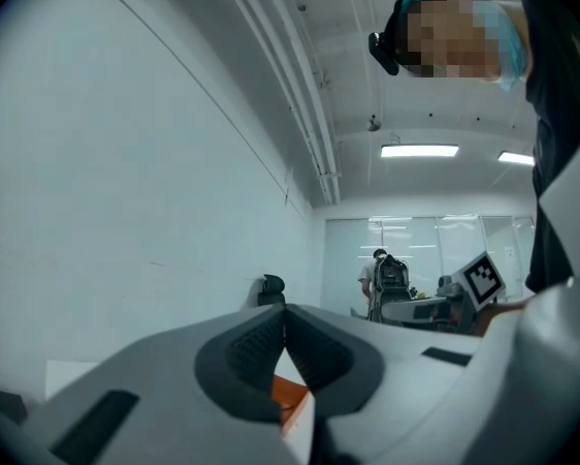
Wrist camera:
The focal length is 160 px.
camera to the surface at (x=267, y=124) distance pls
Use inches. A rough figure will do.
63 in
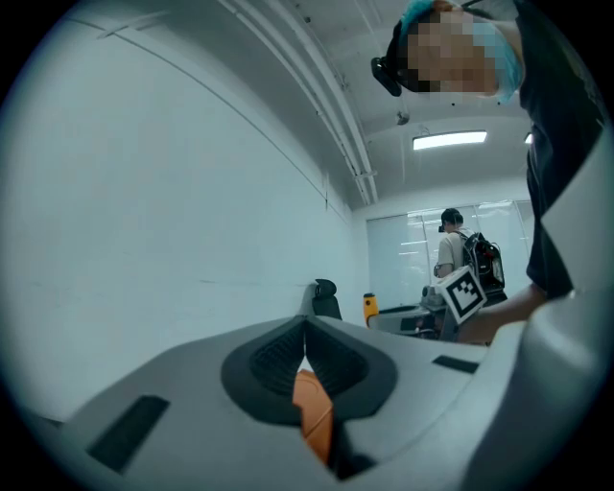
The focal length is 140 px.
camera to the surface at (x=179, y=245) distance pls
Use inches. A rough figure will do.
19 in
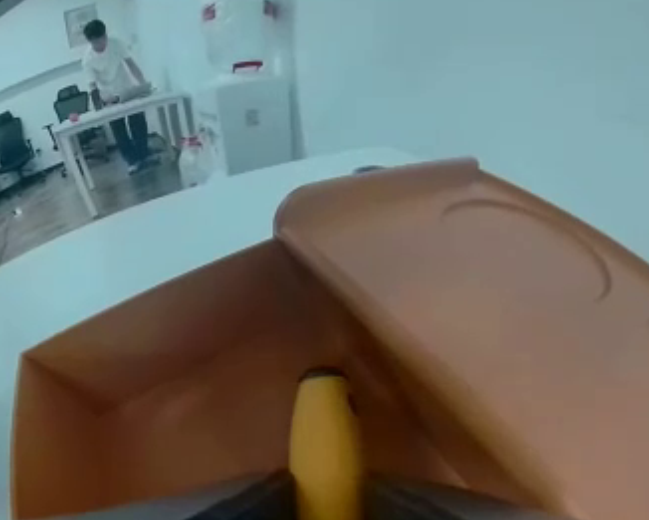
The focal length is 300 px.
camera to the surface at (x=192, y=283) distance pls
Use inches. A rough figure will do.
5 in
